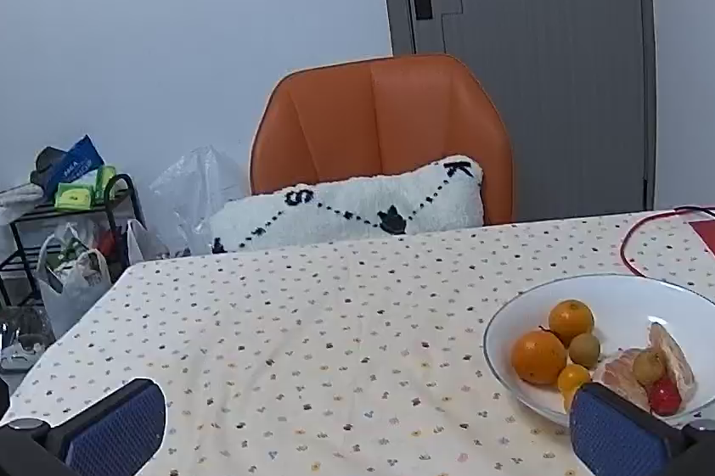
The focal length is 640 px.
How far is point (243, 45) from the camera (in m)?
2.03
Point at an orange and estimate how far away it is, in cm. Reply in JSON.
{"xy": [537, 354], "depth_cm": 45.4}
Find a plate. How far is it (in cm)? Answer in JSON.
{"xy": [622, 304], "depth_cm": 52.2}
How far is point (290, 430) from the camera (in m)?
0.47
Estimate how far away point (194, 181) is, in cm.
195.4
